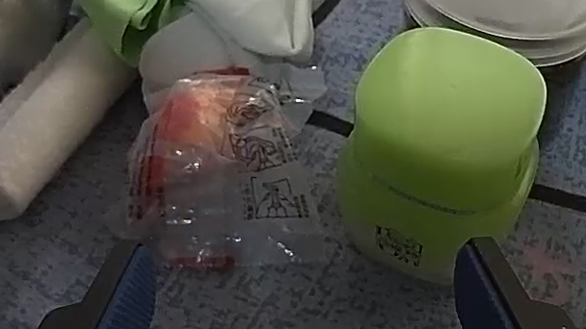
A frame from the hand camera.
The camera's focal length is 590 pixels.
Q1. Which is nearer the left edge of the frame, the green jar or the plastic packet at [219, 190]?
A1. The plastic packet

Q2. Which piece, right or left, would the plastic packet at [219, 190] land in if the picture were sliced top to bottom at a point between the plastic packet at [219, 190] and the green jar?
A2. Left

